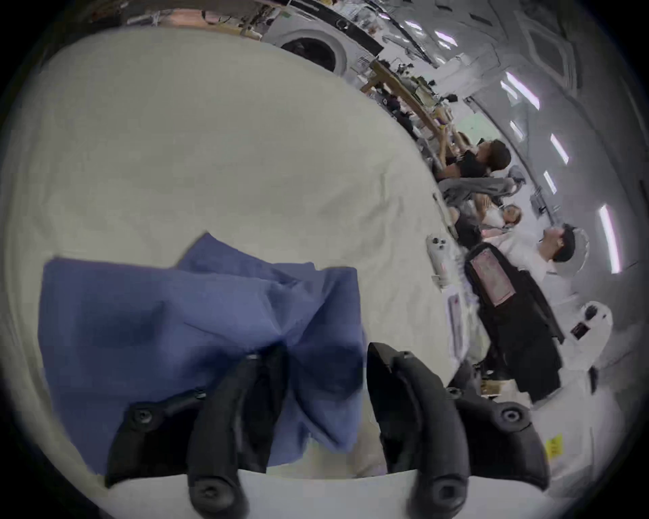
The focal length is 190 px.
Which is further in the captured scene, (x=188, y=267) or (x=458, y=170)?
(x=458, y=170)

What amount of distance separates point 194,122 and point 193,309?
0.650 feet

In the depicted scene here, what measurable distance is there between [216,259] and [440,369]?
440mm

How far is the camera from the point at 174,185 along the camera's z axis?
0.401ft

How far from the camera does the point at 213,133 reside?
0.157 meters

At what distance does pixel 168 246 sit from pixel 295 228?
0.388 feet

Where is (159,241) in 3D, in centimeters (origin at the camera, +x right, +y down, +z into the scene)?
(-12.1, -1.4, 10.6)

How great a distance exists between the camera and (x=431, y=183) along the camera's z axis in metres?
0.725

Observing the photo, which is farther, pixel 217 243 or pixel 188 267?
pixel 217 243

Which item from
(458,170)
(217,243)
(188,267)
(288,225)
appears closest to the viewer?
(188,267)

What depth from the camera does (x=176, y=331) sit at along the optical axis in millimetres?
90

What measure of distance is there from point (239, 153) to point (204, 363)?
194mm

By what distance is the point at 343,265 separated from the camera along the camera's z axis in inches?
8.58

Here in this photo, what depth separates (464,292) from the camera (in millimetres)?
545

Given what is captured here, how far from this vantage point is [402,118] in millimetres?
2959

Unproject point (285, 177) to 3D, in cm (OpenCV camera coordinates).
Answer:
(-4.4, -9.3, 20.2)

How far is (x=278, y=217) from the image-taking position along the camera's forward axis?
181 mm

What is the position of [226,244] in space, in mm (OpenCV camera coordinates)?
(-79, -13, 142)

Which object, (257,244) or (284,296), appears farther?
(257,244)

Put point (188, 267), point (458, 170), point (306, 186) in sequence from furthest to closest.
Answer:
point (458, 170) > point (306, 186) > point (188, 267)

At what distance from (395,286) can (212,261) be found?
0.243 meters

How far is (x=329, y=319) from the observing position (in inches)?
5.50

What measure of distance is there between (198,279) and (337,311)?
10.3 cm
